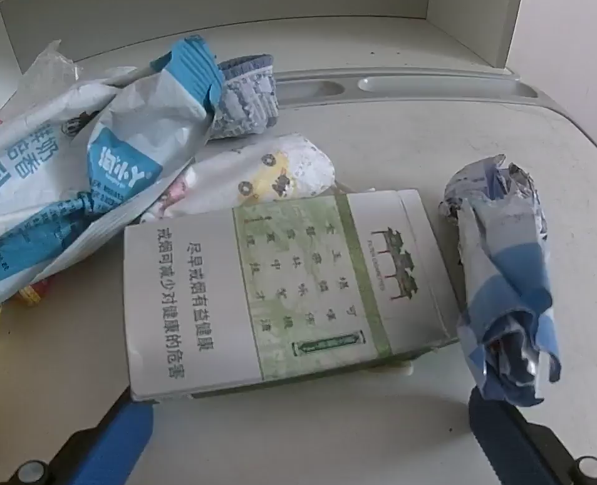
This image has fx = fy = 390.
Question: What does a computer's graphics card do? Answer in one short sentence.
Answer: It processes and produces the images shown on the screen.

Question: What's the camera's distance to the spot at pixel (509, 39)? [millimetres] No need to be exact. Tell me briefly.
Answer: About 271 millimeters.

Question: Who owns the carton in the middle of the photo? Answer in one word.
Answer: Unknown

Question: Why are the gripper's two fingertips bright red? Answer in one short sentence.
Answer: The fingertips aren't red; they are blue.

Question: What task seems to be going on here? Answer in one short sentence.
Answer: A gripper seems to be picking up or clearing away used packaging from a pale surface.

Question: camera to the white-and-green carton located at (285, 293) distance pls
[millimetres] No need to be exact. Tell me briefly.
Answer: 110 millimeters, roughly.

